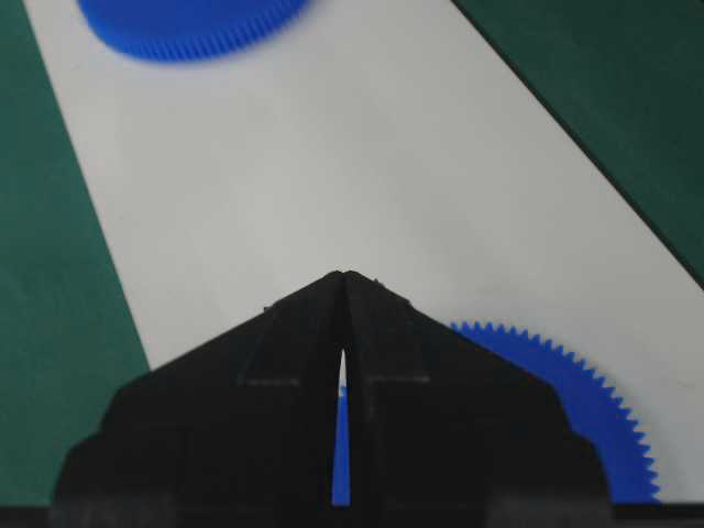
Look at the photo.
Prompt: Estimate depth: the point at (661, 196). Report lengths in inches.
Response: Approximately 12.9 inches

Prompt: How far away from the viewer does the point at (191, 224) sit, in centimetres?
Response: Approximately 34.9 centimetres

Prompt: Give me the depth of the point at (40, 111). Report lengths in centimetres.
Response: Approximately 40.8 centimetres

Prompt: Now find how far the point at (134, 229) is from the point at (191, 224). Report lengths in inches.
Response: Approximately 1.2 inches

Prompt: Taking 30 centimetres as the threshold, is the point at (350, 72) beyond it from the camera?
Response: Yes

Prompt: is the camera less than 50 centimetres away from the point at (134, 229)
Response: Yes

